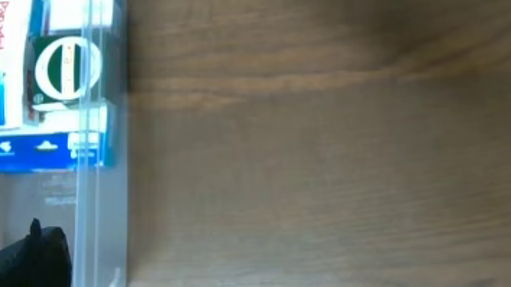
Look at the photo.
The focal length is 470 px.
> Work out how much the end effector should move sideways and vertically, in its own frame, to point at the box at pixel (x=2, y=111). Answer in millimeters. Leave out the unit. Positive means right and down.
-247, 98
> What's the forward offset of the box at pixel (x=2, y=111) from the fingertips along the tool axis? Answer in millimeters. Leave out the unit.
269
